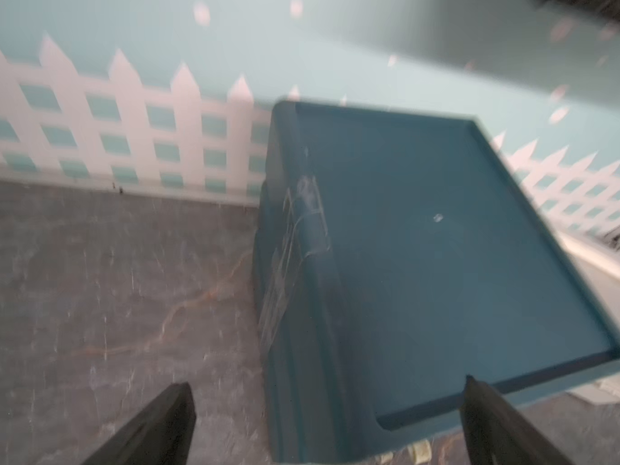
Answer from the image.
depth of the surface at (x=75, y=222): 376 millimetres
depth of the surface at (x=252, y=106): 369 millimetres
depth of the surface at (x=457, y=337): 151 millimetres
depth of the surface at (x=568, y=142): 447 millimetres
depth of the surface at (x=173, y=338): 330 millimetres
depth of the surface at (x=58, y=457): 262 millimetres
